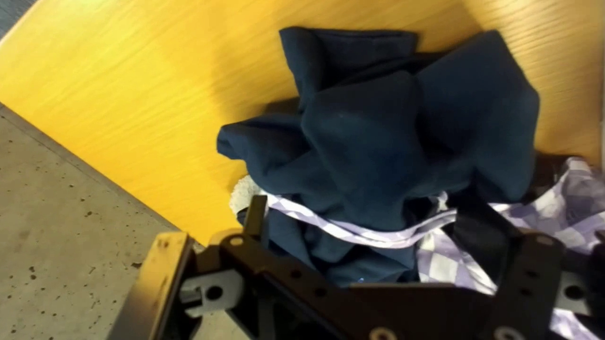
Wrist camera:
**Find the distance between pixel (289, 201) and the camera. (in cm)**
18.0 centimeters

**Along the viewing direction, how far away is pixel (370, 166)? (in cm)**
15.5 centimeters

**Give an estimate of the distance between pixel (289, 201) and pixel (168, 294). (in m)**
0.098 meters

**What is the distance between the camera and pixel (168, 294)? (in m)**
0.087 meters

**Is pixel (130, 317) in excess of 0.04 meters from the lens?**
yes

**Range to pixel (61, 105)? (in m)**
0.276 meters

